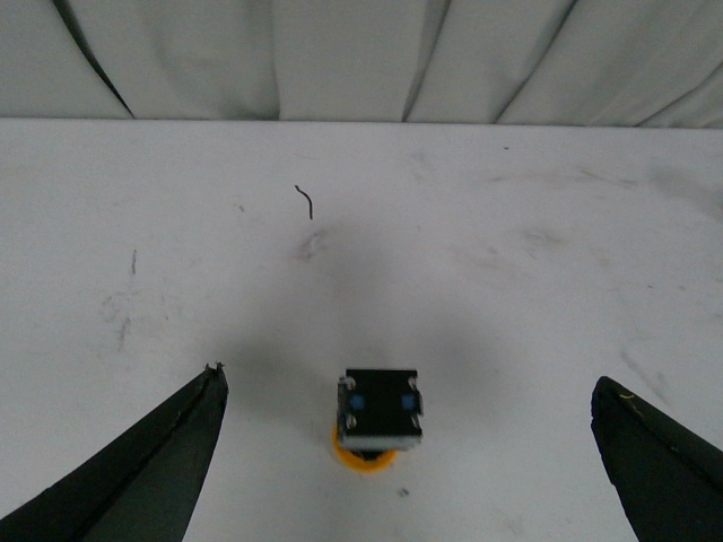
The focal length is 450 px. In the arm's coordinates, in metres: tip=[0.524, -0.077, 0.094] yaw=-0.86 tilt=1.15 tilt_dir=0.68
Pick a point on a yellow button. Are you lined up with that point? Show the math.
Yellow button: pixel (381, 416)
Spot straight below the gripper: (346, 503)
Offset right in the picture ≈ 0.008 m
Offset up in the picture ≈ 0.021 m
Picture right, in the arm's axes = (cos(yaw), sin(yaw)) = (cos(-0.86), sin(-0.86)) = (0.652, -0.758)
Picture up, in the arm's axes = (-sin(yaw), cos(yaw)) = (0.758, 0.652)
Move = offset right · picture right + offset up · picture up = 0.008 · (0.652, -0.758) + 0.021 · (0.758, 0.652) = (0.021, 0.008) m
New position = tip + move = (0.524, -0.077) + (0.021, 0.008) = (0.545, -0.069) m
Distance to move = √(0.021² + 0.008²) = 0.022 m
Lined up (within 0.02 m)? 0.022 ≥ 0.02, so no
